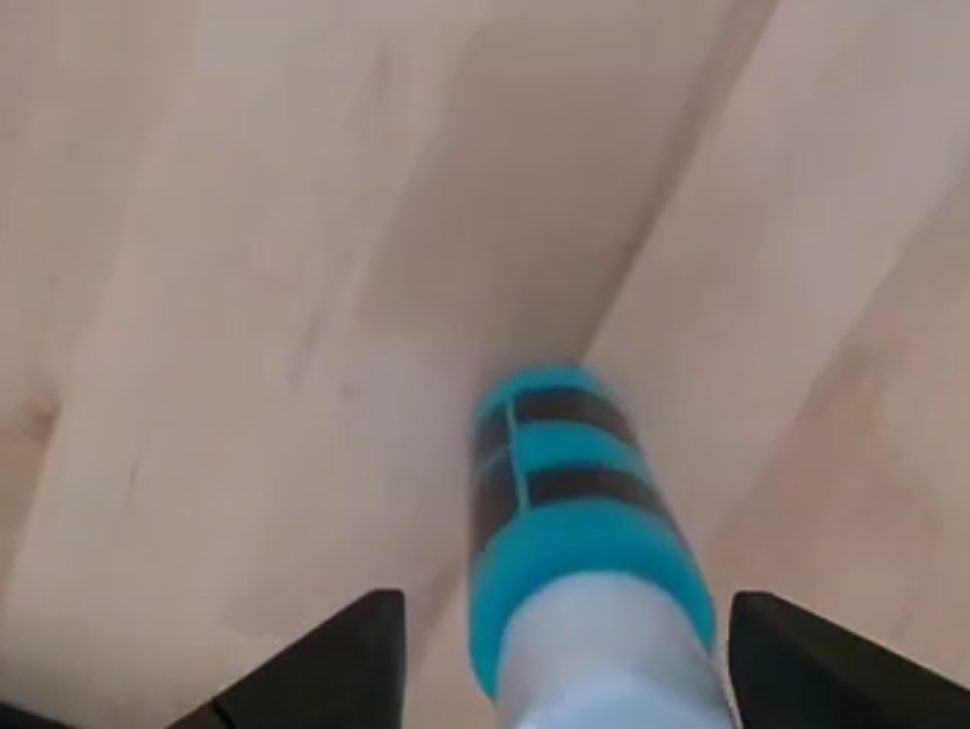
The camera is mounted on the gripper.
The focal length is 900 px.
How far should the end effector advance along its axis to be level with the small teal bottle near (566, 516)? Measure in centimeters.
That'd be 2.4 centimeters.
